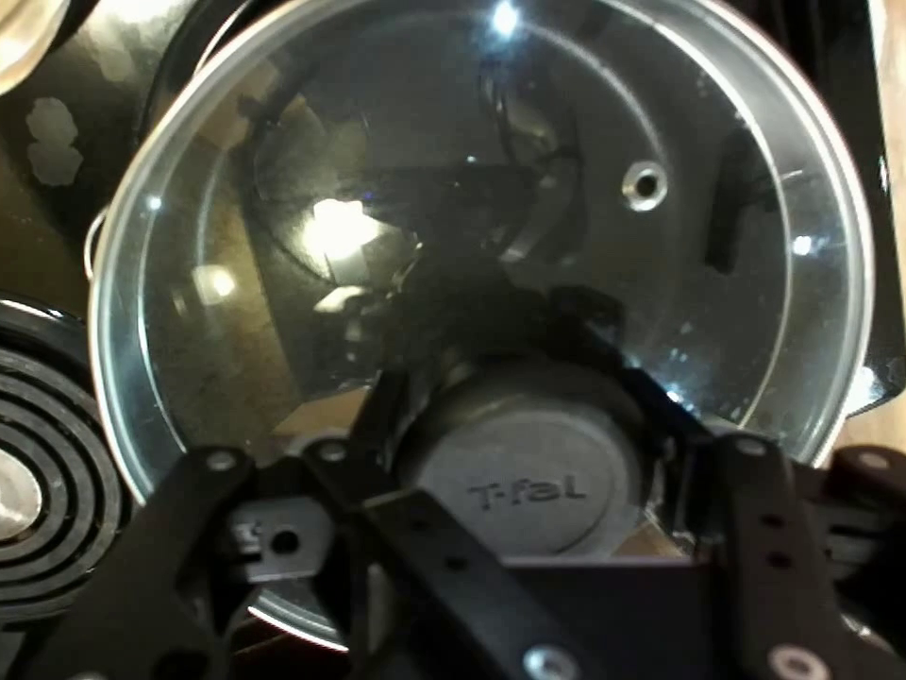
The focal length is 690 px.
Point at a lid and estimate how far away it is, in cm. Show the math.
Pixel: (415, 166)
Edge pixels: (99, 257), (864, 214)
Apparent size = sqrt((864 - 99)**2 + (257 - 214)**2) = 766 px
True size ~ 18.2 cm
Depth = focal length * true size / apparent size = 690 * 18.2 / 766 = 16.4 cm
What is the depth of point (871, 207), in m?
0.28
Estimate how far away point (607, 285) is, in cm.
18.8
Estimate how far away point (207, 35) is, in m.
0.25
